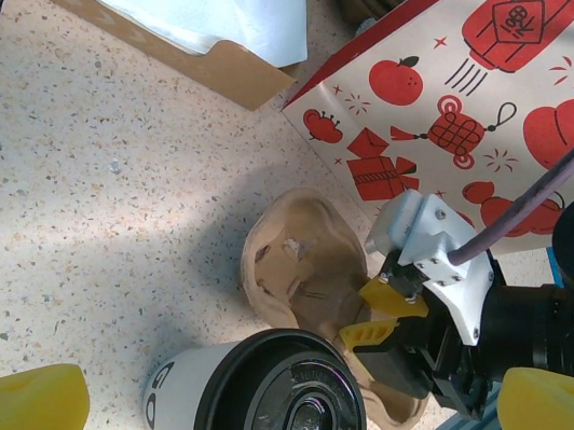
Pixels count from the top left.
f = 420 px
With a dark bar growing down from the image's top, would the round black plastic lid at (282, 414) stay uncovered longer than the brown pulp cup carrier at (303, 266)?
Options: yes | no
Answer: yes
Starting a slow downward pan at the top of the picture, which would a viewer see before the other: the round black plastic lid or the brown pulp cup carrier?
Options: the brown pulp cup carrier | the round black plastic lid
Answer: the brown pulp cup carrier
